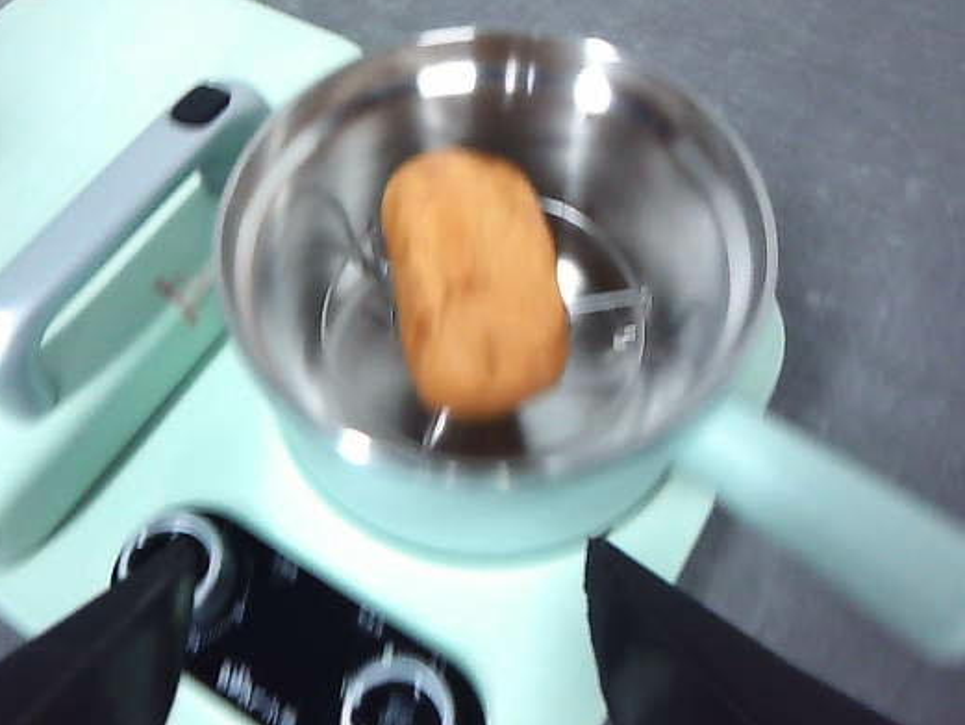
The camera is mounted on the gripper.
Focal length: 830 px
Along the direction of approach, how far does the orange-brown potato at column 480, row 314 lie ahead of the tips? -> 0.117 metres
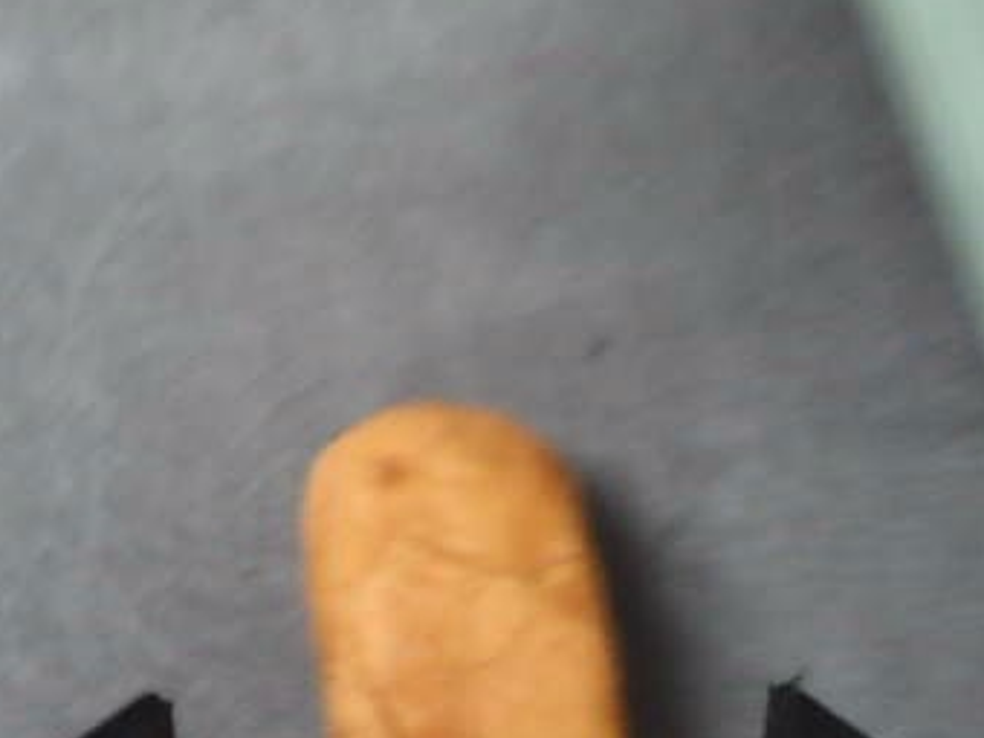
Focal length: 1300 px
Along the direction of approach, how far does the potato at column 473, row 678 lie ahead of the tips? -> 0.066 metres
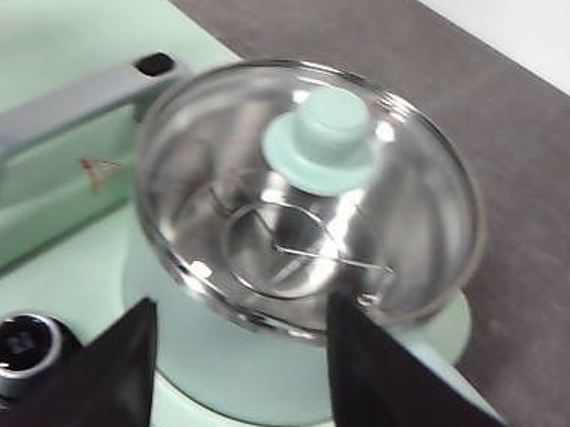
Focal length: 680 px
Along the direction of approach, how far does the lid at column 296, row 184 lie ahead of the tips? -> 0.152 metres
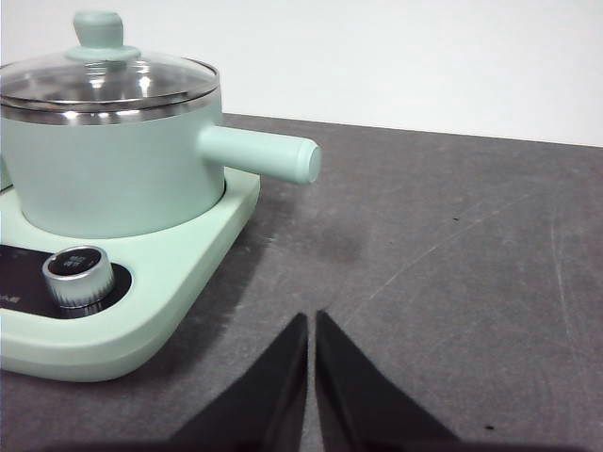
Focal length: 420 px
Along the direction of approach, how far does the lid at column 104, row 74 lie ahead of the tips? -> 0.186 metres
